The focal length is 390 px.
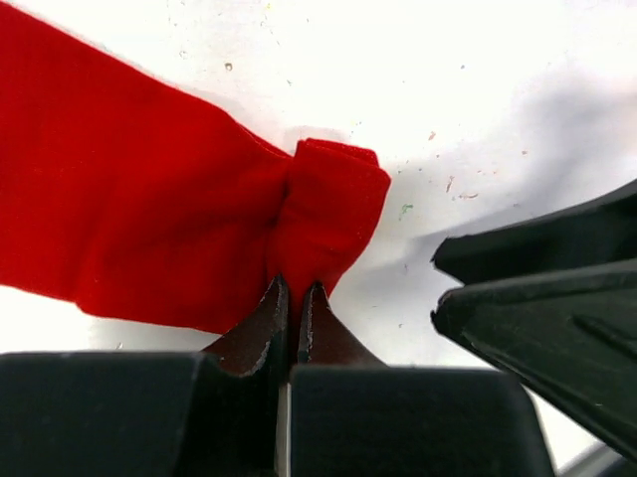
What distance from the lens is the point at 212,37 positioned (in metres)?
0.143

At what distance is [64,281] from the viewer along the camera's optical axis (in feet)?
0.419

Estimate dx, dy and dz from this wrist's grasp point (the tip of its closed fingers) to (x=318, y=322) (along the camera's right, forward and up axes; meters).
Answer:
(0.006, -0.051, -0.003)

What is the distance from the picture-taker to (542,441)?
0.031 meters

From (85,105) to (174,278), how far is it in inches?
2.51

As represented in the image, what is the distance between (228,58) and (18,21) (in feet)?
0.210

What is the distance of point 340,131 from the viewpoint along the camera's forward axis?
172 mm

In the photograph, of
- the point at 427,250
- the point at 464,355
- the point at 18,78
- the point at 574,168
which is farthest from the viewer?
the point at 574,168

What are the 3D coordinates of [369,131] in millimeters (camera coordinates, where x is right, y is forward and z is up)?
(24, 179, 50)

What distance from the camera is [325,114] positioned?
0.168 metres

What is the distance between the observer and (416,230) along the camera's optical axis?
19.8 cm

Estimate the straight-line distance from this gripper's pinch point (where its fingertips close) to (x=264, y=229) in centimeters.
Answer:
2.7

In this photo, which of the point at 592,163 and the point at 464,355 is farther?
the point at 592,163

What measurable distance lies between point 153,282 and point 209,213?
31 millimetres

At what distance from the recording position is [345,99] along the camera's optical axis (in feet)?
0.563

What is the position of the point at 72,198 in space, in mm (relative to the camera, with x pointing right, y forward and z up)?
(-80, 125, 14)

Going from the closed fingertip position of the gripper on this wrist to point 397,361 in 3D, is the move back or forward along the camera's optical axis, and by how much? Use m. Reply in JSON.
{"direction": "forward", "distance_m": 0.052}

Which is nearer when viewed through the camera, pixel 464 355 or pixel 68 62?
pixel 68 62

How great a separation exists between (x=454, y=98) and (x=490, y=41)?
0.041m

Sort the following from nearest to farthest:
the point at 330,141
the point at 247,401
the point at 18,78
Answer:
the point at 247,401, the point at 18,78, the point at 330,141

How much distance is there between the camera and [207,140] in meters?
0.136

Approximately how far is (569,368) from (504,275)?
66 millimetres

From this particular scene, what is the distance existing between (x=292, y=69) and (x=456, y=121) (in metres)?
0.094

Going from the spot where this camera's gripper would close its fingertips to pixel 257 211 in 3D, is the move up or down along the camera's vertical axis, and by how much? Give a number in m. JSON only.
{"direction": "up", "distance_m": 0.029}

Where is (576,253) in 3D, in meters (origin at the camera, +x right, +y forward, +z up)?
(0.103, 0.153, -0.005)

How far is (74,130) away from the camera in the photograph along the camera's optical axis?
0.124 metres

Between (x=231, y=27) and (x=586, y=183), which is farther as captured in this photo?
(x=586, y=183)
